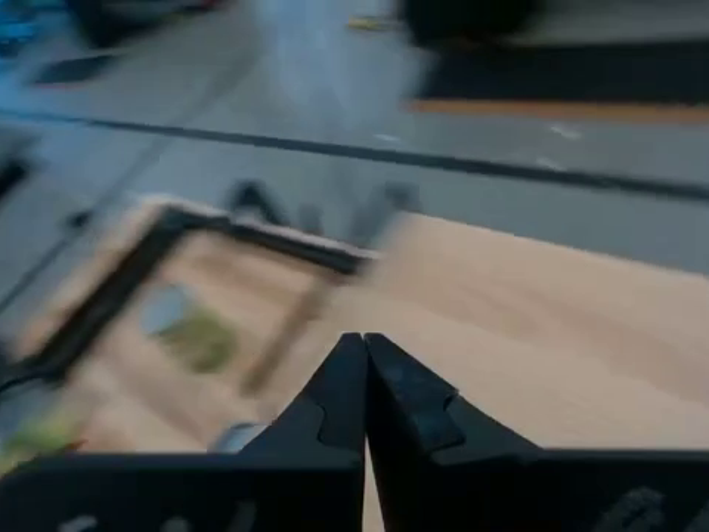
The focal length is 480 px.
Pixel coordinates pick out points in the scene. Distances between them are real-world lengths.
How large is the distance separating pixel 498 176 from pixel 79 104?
147.05 inches

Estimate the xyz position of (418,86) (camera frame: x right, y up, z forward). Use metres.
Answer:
(0.309, 0.876, 2.378)

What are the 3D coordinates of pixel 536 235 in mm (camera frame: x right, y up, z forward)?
(583, 97, 1590)

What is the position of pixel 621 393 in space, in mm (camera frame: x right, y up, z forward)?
(145, -70, 272)

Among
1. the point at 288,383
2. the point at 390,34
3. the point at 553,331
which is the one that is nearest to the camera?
the point at 553,331

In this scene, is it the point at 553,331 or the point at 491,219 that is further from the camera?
the point at 491,219

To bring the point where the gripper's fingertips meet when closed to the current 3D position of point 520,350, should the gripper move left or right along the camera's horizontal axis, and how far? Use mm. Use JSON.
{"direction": "right", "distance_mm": 99}

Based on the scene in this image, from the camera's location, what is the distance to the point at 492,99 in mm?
2116

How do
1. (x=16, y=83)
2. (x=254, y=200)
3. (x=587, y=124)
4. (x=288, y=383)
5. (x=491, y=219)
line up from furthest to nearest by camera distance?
(x=16, y=83) → (x=587, y=124) → (x=491, y=219) → (x=254, y=200) → (x=288, y=383)

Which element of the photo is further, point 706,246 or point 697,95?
point 697,95

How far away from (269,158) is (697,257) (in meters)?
1.79

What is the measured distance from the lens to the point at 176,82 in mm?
3514

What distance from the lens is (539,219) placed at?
162.6 centimetres

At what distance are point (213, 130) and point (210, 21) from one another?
1.84m

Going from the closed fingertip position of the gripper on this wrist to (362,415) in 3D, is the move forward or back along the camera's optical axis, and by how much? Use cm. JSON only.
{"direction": "back", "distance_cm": 4.1}

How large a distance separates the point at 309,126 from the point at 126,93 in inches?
83.30

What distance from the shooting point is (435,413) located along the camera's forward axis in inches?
2.73

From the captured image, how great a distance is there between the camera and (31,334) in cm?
71.6

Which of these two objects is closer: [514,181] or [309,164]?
[514,181]

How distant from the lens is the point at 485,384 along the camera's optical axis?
29.8 centimetres

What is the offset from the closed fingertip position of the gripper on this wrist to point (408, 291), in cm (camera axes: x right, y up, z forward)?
(3.6, 0.0, 25.0)

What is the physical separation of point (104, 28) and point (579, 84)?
14.941 feet

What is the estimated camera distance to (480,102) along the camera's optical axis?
6.987ft

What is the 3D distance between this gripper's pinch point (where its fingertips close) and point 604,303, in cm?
24.9

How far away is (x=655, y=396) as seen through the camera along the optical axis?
26.5cm

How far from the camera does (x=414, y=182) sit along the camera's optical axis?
1.94 metres

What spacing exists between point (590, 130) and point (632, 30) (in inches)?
25.99
